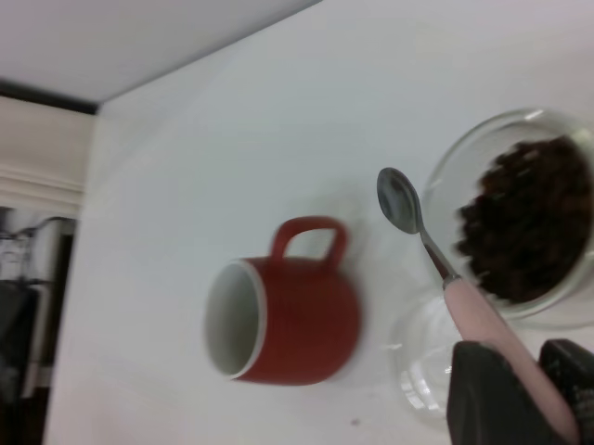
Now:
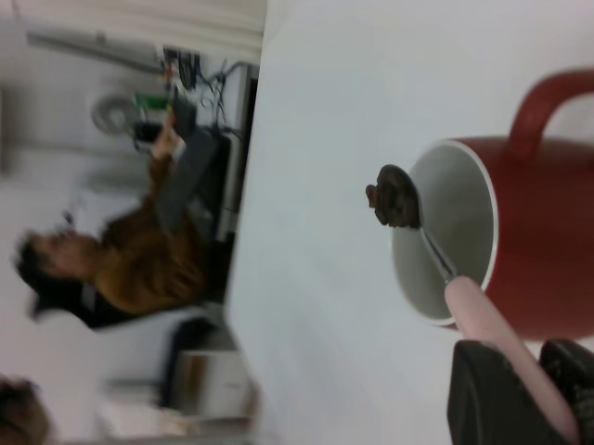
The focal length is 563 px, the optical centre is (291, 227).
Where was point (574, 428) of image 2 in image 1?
on the gripper
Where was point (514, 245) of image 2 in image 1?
[276, 316]
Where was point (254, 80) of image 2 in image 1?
[68, 236]
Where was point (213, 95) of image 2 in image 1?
[19, 248]
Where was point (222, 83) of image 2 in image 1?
[30, 238]
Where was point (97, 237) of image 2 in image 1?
out of view
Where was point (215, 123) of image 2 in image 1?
[21, 277]
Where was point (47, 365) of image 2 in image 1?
out of view
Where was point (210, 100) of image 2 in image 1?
[15, 255]
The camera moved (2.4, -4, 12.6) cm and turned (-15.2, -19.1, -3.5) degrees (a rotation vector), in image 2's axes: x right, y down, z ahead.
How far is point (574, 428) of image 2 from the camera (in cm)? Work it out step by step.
Same point in image 1: it moves with the camera, so can't triangulate
Depth by eye ~ 11.0 cm
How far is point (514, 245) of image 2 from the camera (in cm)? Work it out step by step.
Same point in image 1: (276, 316)
Lens distortion: small
Without the rotation = (276, 316) rotated by (15.2, 19.1, 3.5) degrees = (469, 170)
Parallax in y = 170 - 245 = -75 px
Pixels from centre = 170 - 227 = -57 px
Depth = (focal length * move down - pixels from centre * move ahead) / parallax = (563 * (-4) - (-57) * 12.6) / (-75) = (-2252 - (-718.2)) / (-75) = -1533.8 / (-75) = 20.5 cm
